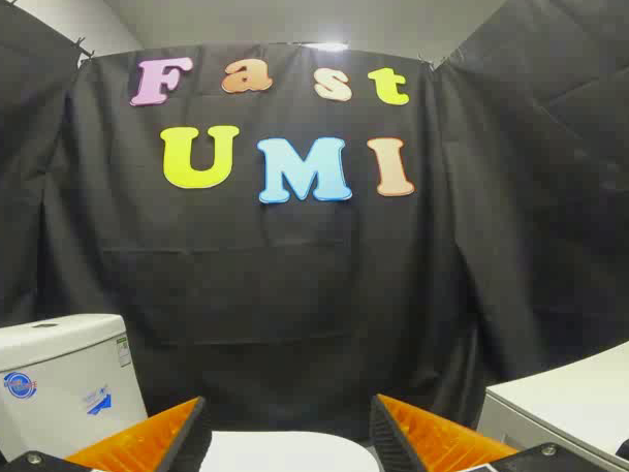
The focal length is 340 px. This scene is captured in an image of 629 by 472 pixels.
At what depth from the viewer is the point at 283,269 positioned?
1283 millimetres

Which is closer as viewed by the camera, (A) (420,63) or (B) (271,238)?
(B) (271,238)

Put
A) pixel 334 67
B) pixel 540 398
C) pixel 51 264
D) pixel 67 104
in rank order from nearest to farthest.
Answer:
1. pixel 540 398
2. pixel 51 264
3. pixel 67 104
4. pixel 334 67

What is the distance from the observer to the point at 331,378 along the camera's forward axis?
1205 millimetres

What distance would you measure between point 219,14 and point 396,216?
2.727 meters

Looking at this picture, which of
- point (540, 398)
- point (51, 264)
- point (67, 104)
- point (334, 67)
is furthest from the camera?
point (334, 67)

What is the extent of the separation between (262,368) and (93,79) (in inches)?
67.10

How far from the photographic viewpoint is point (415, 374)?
128.8 cm

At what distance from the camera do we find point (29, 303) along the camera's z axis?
87.7cm

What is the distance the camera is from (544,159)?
92.4 cm

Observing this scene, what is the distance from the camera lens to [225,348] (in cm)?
114.7

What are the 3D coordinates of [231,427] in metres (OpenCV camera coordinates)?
(-0.308, 0.831, 1.069)

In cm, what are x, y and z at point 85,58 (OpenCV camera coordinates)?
(-123.1, -117.5, 129.9)

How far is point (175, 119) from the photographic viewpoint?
136.6cm

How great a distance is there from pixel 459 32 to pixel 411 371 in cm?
291.8

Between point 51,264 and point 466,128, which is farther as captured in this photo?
point 466,128

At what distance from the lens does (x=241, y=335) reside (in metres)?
1.174

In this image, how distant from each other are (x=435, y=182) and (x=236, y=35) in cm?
256.8

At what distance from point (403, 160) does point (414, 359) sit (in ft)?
3.347

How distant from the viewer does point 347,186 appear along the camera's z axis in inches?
56.56

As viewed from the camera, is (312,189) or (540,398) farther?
(312,189)

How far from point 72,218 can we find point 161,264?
42.3 cm

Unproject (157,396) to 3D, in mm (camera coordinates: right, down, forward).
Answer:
(-584, 680, 1034)
